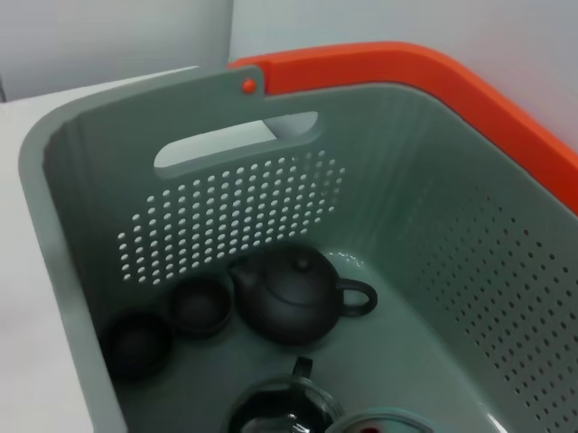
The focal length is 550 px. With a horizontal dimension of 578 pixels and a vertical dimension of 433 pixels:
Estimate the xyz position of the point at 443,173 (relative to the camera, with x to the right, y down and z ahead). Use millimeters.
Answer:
(95, -28, 349)

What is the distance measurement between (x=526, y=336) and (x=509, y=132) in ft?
0.412

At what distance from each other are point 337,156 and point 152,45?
339 mm

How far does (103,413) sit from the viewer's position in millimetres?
205

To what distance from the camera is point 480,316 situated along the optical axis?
1.183 ft

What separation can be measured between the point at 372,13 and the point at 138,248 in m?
0.251

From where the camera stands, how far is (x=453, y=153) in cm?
33.7

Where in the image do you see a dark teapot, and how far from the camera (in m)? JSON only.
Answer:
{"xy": [291, 295], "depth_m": 0.355}

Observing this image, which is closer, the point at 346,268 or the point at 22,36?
the point at 346,268

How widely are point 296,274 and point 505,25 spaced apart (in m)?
0.200

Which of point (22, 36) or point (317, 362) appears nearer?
point (317, 362)

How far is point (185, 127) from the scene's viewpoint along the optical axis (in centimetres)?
29.7

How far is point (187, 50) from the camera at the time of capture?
2.095 ft

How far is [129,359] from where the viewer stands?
34.7cm

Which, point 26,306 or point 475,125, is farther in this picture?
point 26,306

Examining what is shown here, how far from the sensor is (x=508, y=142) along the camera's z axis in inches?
11.96

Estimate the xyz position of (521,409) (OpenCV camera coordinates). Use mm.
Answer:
(146, 123, 355)

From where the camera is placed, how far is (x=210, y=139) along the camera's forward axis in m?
0.538
